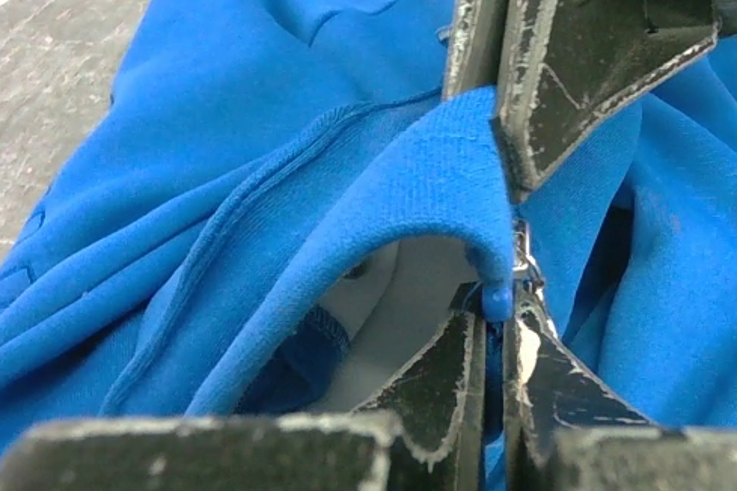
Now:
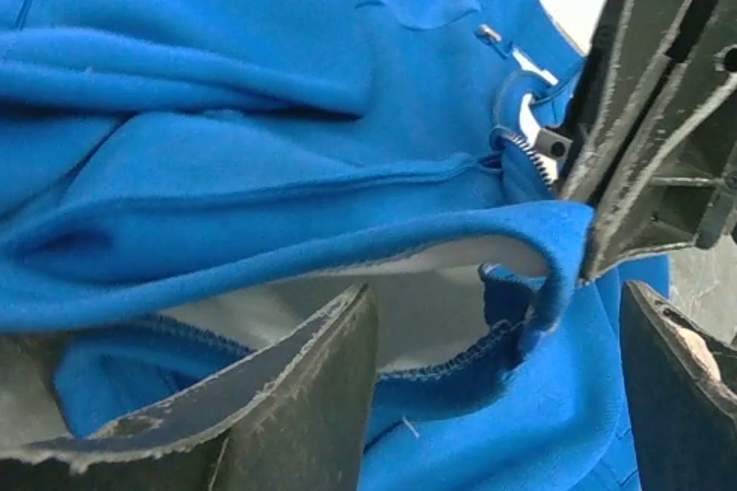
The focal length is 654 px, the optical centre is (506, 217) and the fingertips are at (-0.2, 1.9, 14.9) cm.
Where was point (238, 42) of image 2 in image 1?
[215, 159]
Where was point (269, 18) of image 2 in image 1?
[228, 117]
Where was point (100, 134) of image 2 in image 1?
[139, 336]
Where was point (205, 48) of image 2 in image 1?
[187, 189]
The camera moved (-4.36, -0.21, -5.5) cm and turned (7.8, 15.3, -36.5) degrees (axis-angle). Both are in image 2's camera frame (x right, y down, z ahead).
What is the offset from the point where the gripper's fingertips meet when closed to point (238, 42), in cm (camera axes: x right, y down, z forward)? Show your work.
Same point in image 1: (215, 159)
Lens distortion: small
Without the rotation = (215, 159) rotated by (-7.8, -15.3, 36.5) degrees = (77, -1)
Disparity in x = 77 - 238 = -161 px
Pixels from centre = 77 - 506 = -429 px
Depth = (focal length · move right - pixels from centre · move ahead) / disparity = (654 · (-4.36) - (-429) · (-5.5)) / (-161) = (-2851.44 - 2359.5) / (-161) = -5210.94 / (-161) = 32.4 cm
Right of the camera = (x - centre x) · depth / focal length = (238 - 506) · 32.4 / 654 = -13.3 cm
Down from the camera = (y - centre y) · depth / focal length = (42 - 217) · 32.4 / 654 = -8.7 cm
Offset = (right, down, depth) - fingertips = (-13.3, -8.7, 32.4) - (-0.2, 1.9, 14.9) = (-13.1, -10.6, 17.5) cm
Would the fingertips close on that exact spot? no
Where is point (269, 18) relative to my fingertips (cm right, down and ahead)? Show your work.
Same point in image 1: (228, 117)
Lens distortion: small
Without the rotation = (228, 117) rotated by (-7.8, -15.3, 36.5) degrees = (123, -26)
Disparity in x = 123 - 269 = -146 px
Pixels from centre = 123 - 506 = -383 px
Depth = (focal length · move right - pixels from centre · move ahead) / disparity = (654 · (-4.36) - (-383) · (-5.5)) / (-146) = (-2851.44 - 2106.5) / (-146) = -4957.94 / (-146) = 34.0 cm
Right of the camera = (x - centre x) · depth / focal length = (269 - 506) · 34.0 / 654 = -12.3 cm
Down from the camera = (y - centre y) · depth / focal length = (18 - 217) · 34.0 / 654 = -10.3 cm
Offset = (right, down, depth) - fingertips = (-12.3, -10.3, 34.0) - (-0.2, 1.9, 14.9) = (-12.1, -12.2, 19.1) cm
Would the fingertips close on that exact spot? no
